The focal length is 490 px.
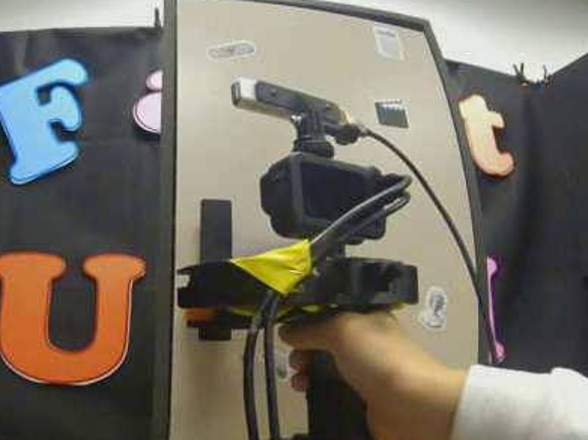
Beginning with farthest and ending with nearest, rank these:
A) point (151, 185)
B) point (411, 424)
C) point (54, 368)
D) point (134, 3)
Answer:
point (134, 3) > point (151, 185) > point (54, 368) > point (411, 424)

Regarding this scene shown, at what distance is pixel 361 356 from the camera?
28.2cm

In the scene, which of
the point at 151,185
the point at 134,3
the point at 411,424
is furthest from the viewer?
the point at 134,3

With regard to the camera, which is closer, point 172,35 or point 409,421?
point 409,421

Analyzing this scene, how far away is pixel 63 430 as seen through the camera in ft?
2.519

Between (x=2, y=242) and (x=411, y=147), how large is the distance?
2.653 feet

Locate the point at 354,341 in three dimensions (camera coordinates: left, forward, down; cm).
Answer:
(-4.0, 28.9, 8.3)

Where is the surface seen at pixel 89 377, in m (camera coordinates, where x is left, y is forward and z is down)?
(0.384, 0.814, 0.345)

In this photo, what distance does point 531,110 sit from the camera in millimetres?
1402

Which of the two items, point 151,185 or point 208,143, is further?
point 151,185

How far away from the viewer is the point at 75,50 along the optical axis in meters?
1.073

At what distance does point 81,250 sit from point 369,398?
79.1cm

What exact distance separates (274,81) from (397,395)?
0.429m

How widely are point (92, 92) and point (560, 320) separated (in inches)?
53.95

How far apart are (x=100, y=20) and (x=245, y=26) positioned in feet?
4.195

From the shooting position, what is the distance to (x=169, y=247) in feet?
1.503

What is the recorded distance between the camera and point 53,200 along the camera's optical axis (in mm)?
927

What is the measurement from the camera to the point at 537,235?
123.5 centimetres

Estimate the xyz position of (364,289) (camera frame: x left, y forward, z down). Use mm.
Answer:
(-46, 299, 48)

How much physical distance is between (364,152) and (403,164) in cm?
5.2

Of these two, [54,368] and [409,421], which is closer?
[409,421]

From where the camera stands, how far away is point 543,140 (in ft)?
4.464

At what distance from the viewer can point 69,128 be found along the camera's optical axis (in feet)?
3.269
